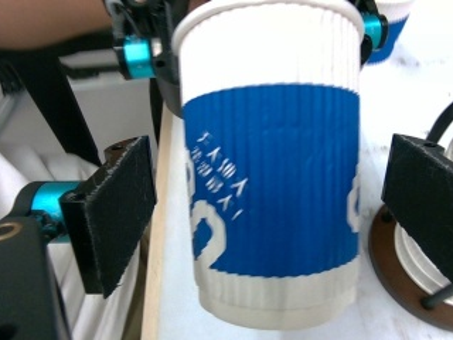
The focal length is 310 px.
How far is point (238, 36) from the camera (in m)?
0.087
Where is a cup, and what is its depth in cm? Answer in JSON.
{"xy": [273, 163], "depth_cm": 8.5}
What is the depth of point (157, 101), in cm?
40.2
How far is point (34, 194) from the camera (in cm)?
7.7
